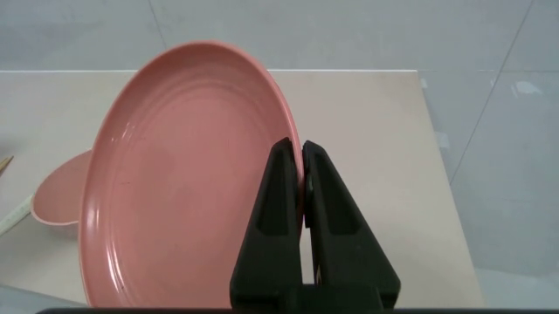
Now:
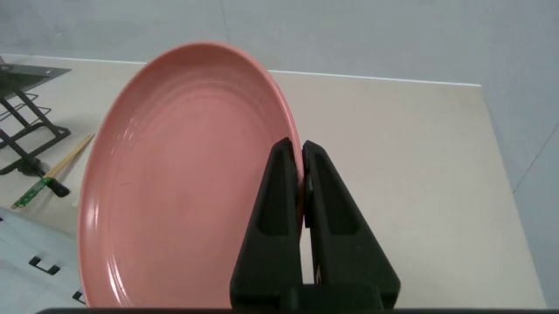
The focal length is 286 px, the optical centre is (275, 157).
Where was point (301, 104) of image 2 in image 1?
hidden
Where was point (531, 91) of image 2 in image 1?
[462, 73]
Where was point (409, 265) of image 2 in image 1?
hidden
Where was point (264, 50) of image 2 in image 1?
hidden
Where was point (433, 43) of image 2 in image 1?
[369, 32]
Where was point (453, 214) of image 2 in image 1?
[394, 201]
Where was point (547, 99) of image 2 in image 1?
[476, 80]
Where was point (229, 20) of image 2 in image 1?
[163, 20]
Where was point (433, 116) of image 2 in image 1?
[374, 105]
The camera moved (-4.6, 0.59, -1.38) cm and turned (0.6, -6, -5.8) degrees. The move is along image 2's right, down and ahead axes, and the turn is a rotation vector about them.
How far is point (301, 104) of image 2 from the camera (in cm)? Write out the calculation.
Match in image 1: hidden, so can't triangulate
Depth by eye ≈ 62.8 cm
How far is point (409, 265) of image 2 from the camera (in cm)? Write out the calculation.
Match in image 1: hidden, so can't triangulate
Depth by eye ≈ 32.7 cm
